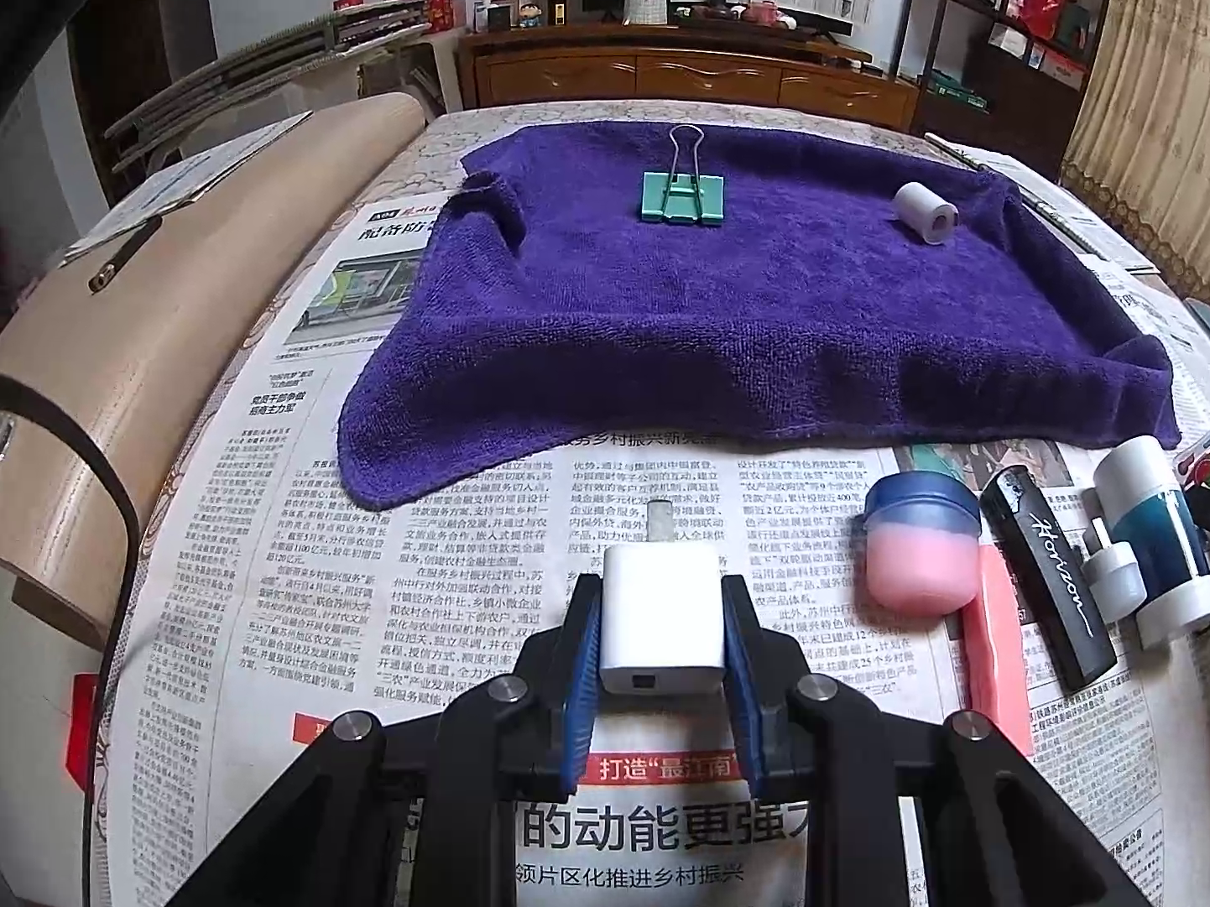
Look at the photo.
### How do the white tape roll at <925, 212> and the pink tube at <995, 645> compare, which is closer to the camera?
the pink tube

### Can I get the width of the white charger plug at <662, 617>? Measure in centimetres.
roughly 2.4 centimetres

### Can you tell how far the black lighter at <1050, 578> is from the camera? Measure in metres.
roughly 0.124 metres

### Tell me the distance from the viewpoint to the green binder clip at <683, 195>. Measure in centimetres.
roughly 23.7 centimetres

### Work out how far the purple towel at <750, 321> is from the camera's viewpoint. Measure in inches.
roughly 5.6 inches

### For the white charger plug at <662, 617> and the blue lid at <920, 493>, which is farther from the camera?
the blue lid

